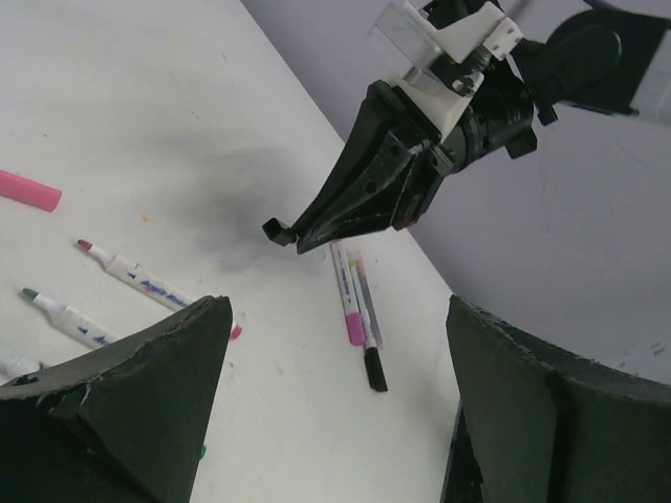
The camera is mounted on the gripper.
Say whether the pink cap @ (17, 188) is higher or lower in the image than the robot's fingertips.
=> higher
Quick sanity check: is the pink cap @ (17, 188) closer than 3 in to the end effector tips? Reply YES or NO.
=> NO
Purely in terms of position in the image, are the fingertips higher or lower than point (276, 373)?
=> higher
